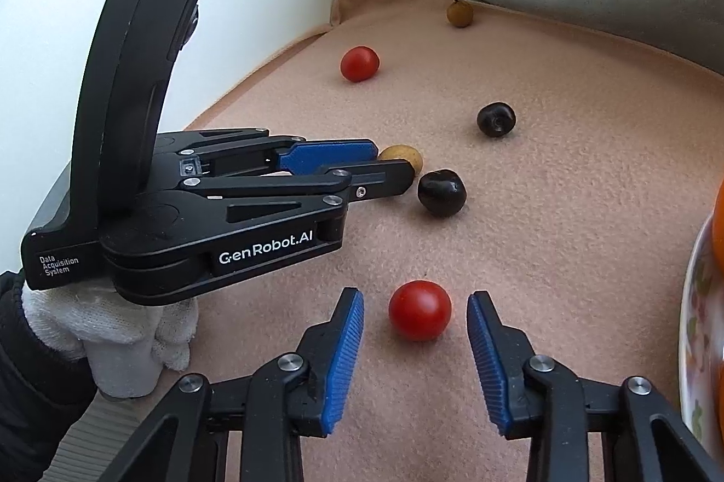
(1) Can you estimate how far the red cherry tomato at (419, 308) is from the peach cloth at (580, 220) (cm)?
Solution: 9.2 centimetres
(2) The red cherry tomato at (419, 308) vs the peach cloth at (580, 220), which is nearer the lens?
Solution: the red cherry tomato
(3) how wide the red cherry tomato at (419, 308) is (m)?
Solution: 0.024 metres
